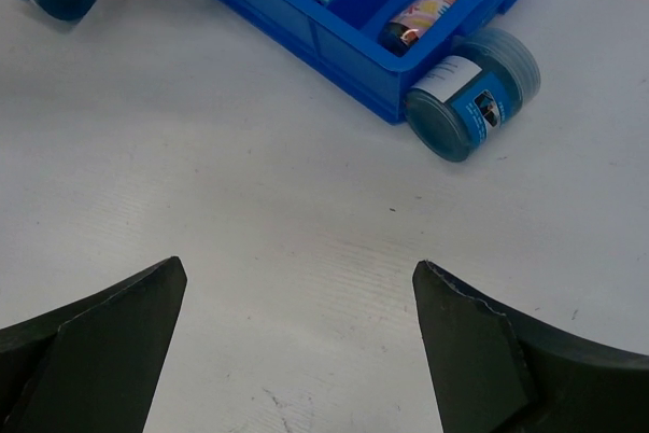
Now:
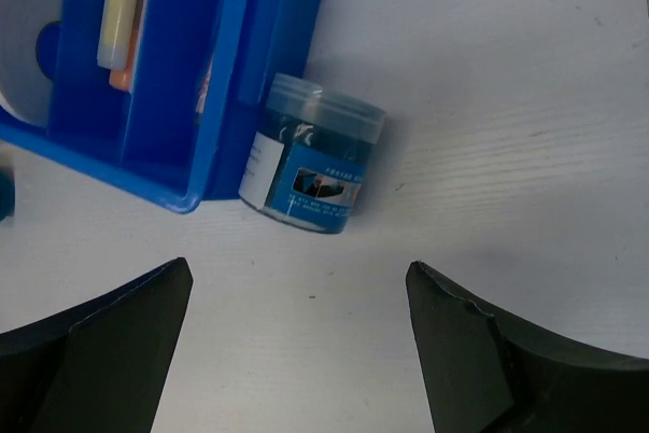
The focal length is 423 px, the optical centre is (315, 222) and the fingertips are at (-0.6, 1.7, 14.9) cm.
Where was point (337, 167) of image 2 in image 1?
[504, 106]
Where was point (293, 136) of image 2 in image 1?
[491, 67]
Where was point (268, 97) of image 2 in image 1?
[475, 36]
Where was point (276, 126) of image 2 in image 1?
[478, 56]
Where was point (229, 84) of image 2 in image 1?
[467, 15]
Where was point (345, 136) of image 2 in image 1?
[519, 88]
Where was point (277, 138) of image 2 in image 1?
[477, 63]
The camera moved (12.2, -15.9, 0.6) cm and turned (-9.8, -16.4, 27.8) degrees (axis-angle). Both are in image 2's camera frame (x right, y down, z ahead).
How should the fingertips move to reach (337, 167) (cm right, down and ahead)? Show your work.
In image 1: (504, 106)
Lens distortion: small
With the camera's turn undone = (504, 106) rotated by (9.8, 16.4, -27.8) degrees = (572, -136)
Shift in y = -136 - 167 = -303 px
Pixels from centre = -136 - 222 = -358 px
Depth = (focal length * move down - pixels from centre * move ahead) / shift = (423 * (-15.9) - (-358) * 0.6) / (-303) = (-6725.7 - (-214.8)) / (-303) = -6510.9 / (-303) = 21.5 cm
Right of the camera = (x - centre x) * depth / focal length = (337 - 315) * 21.5 / 423 = 1.1 cm
Down from the camera = (y - centre y) * depth / focal length = (167 - 222) * 21.5 / 423 = -2.8 cm
Offset = (right, down, depth) - fingertips = (1.1, -2.8, 21.5) - (-0.6, 1.7, 14.9) = (1.7, -4.5, 6.6) cm
If I closed now, would that point be between the fingertips? no
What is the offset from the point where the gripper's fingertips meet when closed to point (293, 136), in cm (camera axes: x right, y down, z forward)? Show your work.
In image 1: (491, 67)
Lens distortion: small
With the camera's turn undone = (491, 67) rotated by (9.8, 16.4, -27.8) degrees = (534, -172)
Shift in y = -172 - 136 = -308 px
Pixels from centre = -172 - 222 = -394 px
Depth = (focal length * move down - pixels from centre * move ahead) / shift = (423 * (-15.9) - (-394) * 0.6) / (-308) = (-6725.7 - (-236.4)) / (-308) = -6489.3 / (-308) = 21.1 cm
Right of the camera = (x - centre x) * depth / focal length = (293 - 315) * 21.1 / 423 = -1.1 cm
Down from the camera = (y - centre y) * depth / focal length = (136 - 222) * 21.1 / 423 = -4.3 cm
Offset = (right, down, depth) - fingertips = (-1.1, -4.3, 21.1) - (-0.6, 1.7, 14.9) = (-0.5, -6.0, 6.2) cm
If I closed now, would that point be between the fingertips? no
